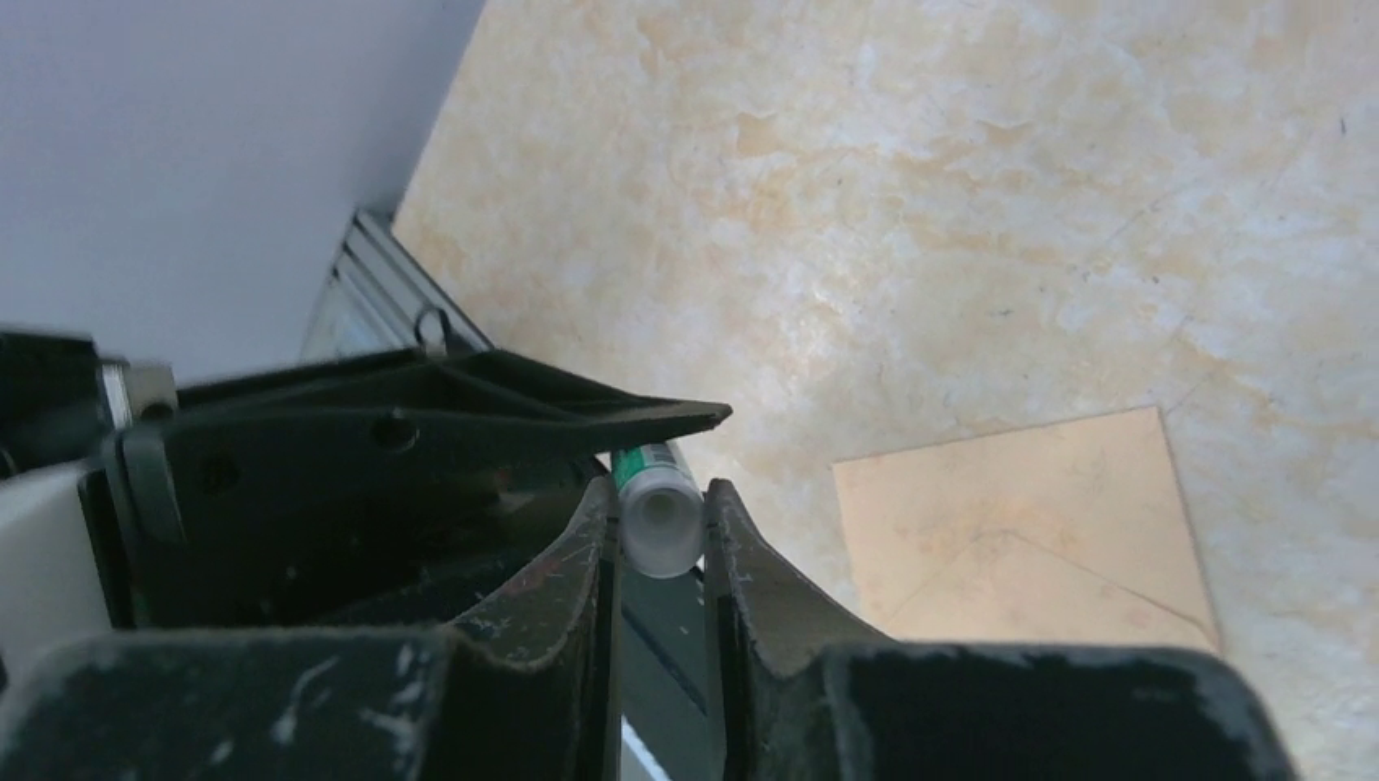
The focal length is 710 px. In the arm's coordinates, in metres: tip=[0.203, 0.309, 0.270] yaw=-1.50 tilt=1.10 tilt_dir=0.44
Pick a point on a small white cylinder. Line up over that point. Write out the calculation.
Small white cylinder: pixel (672, 484)
Spot straight below the gripper: (966, 482)
Offset right in the image ≈ 0.004 m
Offset up in the image ≈ 0.002 m
Image right, in the arm's axes = (cos(yaw), sin(yaw)) = (cos(-1.50), sin(-1.50)) = (0.071, -0.997)
Image up, in the arm's axes = (-sin(yaw), cos(yaw)) = (0.997, 0.071)
Move = offset right × image right + offset up × image up = 0.004 × (0.071, -0.997) + 0.002 × (0.997, 0.071) = (0.002, -0.004) m
New position = tip + move = (0.203, 0.309) + (0.002, -0.004) = (0.205, 0.305) m
Length of the move = √(0.002² + (-0.004)²) = 0.004 m
Lined up before moving (within 0.02 m)? 0.004 < 0.02, so yes
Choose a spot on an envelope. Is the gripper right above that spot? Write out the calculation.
Envelope: pixel (1017, 532)
Spot straight below the gripper: (966, 482)
Offset right in the image ≈ 0.022 m
Offset up in the image ≈ -0.025 m
Image right, in the arm's axes = (cos(yaw), sin(yaw)) = (cos(-1.50), sin(-1.50)) = (0.071, -0.997)
Image up, in the arm's axes = (-sin(yaw), cos(yaw)) = (0.997, 0.071)
Move = offset right × image right + offset up × image up = 0.022 × (0.071, -0.997) + (-0.025) × (0.997, 0.071) = (-0.023, -0.024) m
New position = tip + move = (0.203, 0.309) + (-0.023, -0.024) = (0.180, 0.285) m
Length of the move = √((-0.023)² + (-0.024)²) = 0.033 m
Lined up (within 0.02 m)? 0.033 ≥ 0.02, so no
